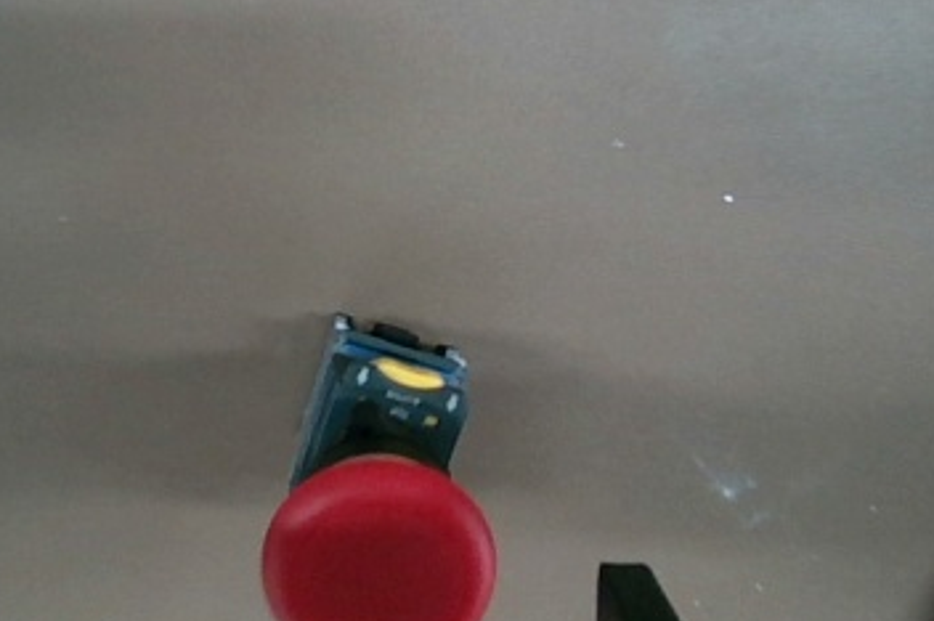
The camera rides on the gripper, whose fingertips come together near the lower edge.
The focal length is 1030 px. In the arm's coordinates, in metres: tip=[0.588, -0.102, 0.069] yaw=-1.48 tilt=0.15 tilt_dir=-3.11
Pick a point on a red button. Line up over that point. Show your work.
Red button: pixel (383, 550)
Going straight down, the gripper lands at: (301, 576)
Error right in the picture: about 0.013 m
Error up in the picture: about 0.004 m
Picture right, in the arm's axes = (cos(yaw), sin(yaw)) = (cos(-1.48), sin(-1.48)) = (0.091, -0.996)
Picture up, in the arm's axes = (-sin(yaw), cos(yaw)) = (0.996, 0.091)
Move = error right * picture right + error up * picture up = 0.013 * (0.091, -0.996) + 0.004 * (0.996, 0.091) = (0.005, -0.013) m
Target = tip + move = (0.588, -0.102) + (0.005, -0.013) = (0.593, -0.115) m
Distance to move = sqrt(0.005^2 + (-0.013)^2) = 0.014 m
Lined up before moving (within 0.02 m)? 0.014 < 0.02, so yes
